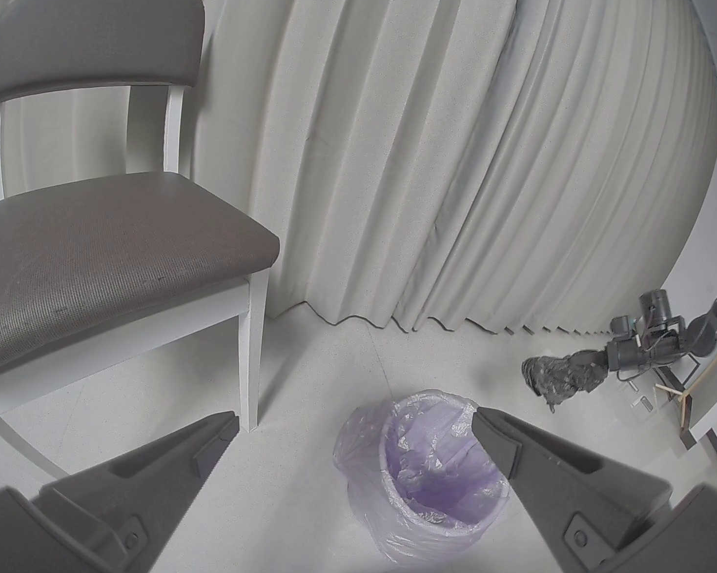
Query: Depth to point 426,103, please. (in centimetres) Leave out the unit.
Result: 54.5
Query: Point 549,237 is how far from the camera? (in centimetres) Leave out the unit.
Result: 84.0
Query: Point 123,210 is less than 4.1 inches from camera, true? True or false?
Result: False
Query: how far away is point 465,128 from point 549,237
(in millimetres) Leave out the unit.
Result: 591
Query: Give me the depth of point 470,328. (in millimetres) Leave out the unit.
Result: 1089
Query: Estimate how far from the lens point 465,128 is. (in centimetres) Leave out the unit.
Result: 55.0
